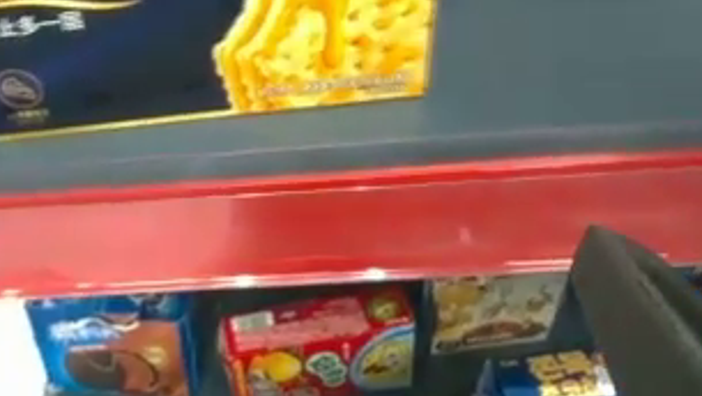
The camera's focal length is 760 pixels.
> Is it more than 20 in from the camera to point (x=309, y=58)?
Nope.
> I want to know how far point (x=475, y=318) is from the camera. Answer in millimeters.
Its depth is about 627 mm.
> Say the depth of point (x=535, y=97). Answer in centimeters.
27.7 cm from the camera.
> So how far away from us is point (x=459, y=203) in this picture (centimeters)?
It's 26.1 cm away.
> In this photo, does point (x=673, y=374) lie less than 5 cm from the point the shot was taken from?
Nope.
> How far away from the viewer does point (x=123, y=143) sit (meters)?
It's 0.256 m away.
